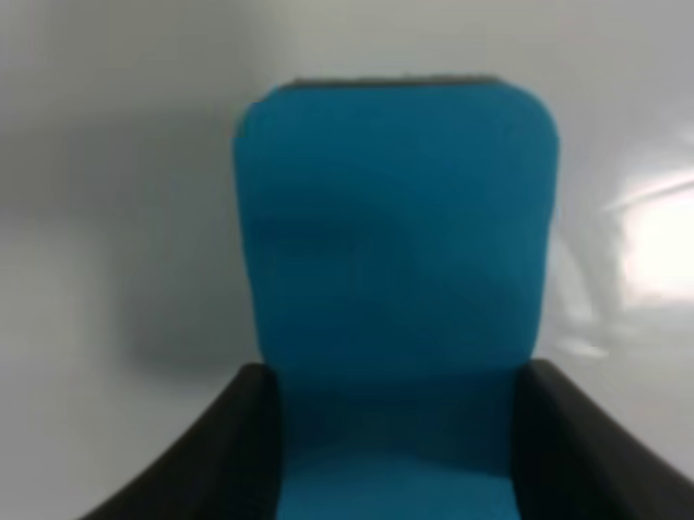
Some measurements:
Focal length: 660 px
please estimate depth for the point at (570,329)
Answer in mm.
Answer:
188 mm
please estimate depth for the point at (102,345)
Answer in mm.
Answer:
173 mm
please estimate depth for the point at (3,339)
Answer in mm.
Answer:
171 mm
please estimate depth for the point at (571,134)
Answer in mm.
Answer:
174 mm
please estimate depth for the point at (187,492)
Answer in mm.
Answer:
81 mm
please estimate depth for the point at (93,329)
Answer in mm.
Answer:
171 mm
